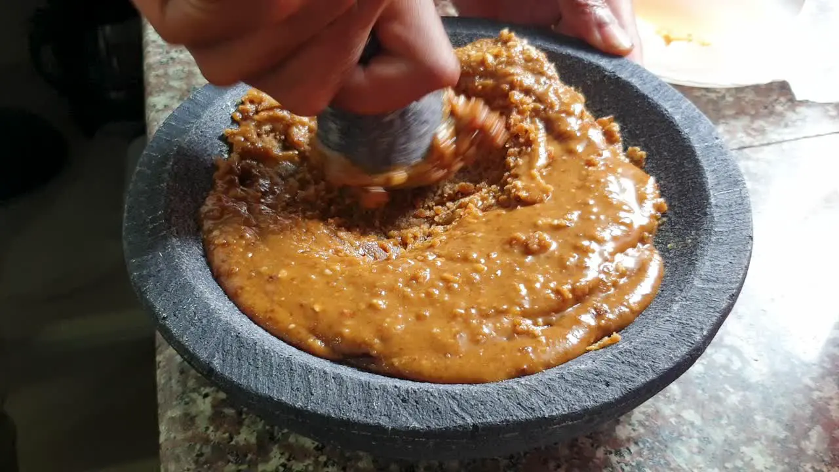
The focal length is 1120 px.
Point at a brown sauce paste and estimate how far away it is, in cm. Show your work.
Location: (446, 239)
Edge pixels: (207, 253), (657, 223)
Apparent size = √((657 - 207)² + (253 - 223)²) = 451 px
Real size ≈ 18.7 cm
Distance from the camera = focal length × real size / apparent size = 1120 × 18.7 / 451 = 46.4 cm
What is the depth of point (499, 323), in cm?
42.7
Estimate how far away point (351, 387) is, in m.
0.403
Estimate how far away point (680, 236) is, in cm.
47.3
